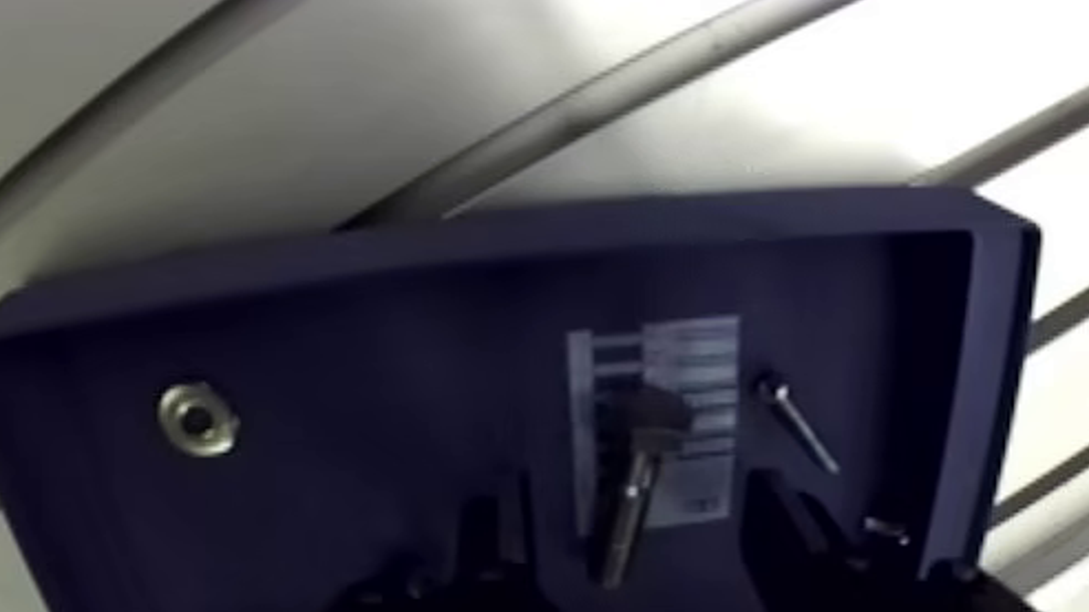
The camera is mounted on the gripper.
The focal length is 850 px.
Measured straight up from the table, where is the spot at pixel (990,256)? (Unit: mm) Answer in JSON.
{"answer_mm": 27}
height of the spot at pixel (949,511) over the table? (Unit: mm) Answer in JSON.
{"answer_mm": 28}
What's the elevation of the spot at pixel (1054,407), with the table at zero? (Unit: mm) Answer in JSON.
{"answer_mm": 0}
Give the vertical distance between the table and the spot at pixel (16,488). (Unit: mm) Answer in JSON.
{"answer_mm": 31}
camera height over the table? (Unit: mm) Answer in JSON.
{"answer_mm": 161}
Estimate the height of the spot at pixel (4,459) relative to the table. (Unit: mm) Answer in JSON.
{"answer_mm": 30}
